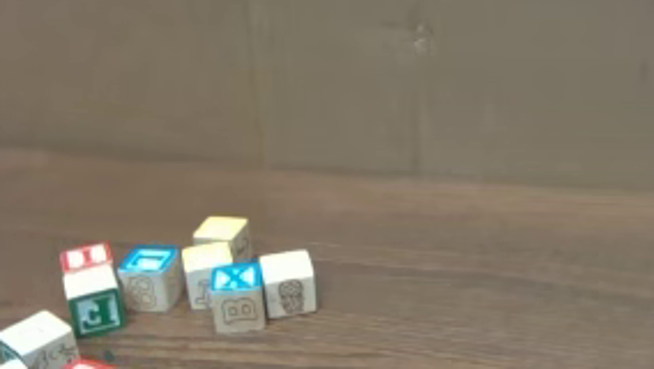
the spot at (265, 12) distance to camera (millimetres): 646
depth reading for the spot at (374, 273) (millimetres): 502
depth reading for the spot at (569, 259) (millimetres): 500
